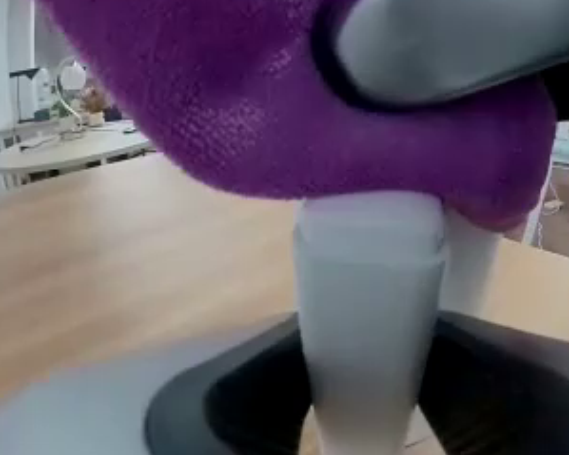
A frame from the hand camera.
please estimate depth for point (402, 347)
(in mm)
61
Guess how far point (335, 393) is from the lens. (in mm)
75
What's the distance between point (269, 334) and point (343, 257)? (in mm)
32
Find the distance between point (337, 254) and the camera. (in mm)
56
